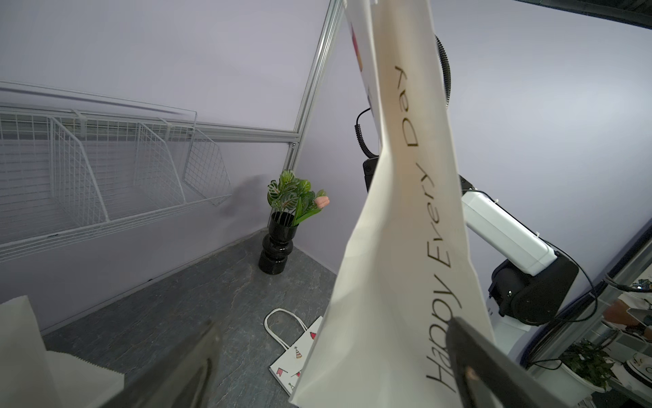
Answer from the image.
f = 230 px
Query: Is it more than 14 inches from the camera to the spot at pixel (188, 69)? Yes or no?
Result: yes
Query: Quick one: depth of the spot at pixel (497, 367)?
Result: approx. 0.069 meters
